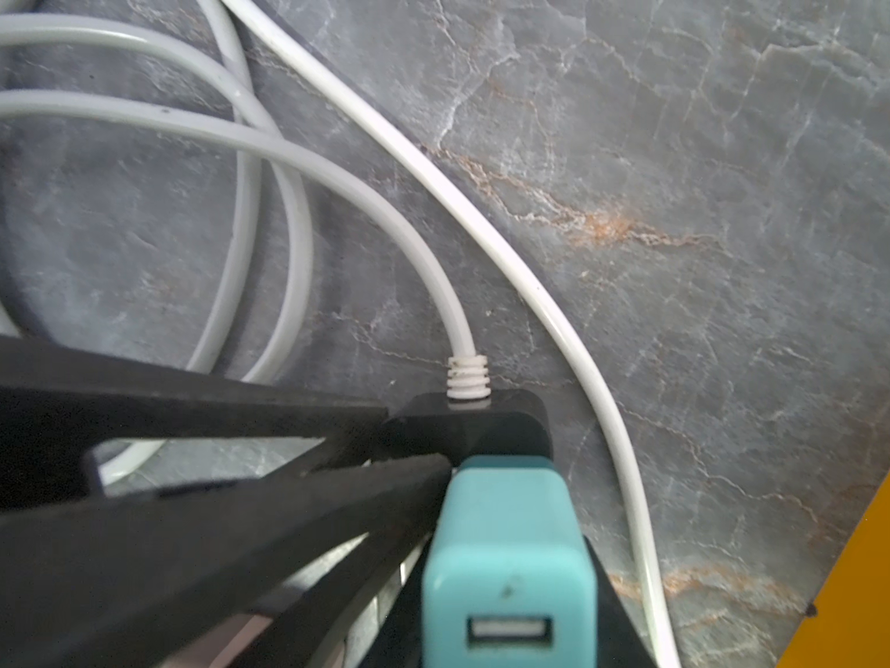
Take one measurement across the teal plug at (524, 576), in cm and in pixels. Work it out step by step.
True size ≈ 2.5 cm
Opposite edges: (423, 576), (595, 576)
Size in the image = 595 - 423 = 172 px
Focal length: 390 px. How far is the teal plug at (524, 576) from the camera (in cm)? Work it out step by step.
Depth = focal length * true size / size in the image = 390 * 2.5 / 172 = 5.7 cm
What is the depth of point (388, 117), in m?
0.14
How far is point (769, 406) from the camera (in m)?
0.13
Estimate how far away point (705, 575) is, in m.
0.13
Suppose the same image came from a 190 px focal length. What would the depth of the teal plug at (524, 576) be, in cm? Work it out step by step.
Depth = focal length * true size / size in the image = 190 * 2.5 / 172 = 2.8 cm
